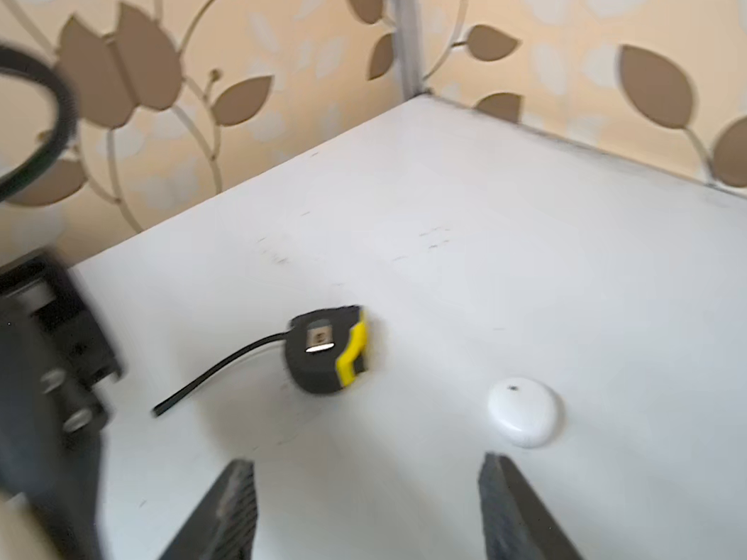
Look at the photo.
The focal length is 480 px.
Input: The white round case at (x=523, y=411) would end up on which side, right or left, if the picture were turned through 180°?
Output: left
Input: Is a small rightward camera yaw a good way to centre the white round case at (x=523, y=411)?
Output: yes
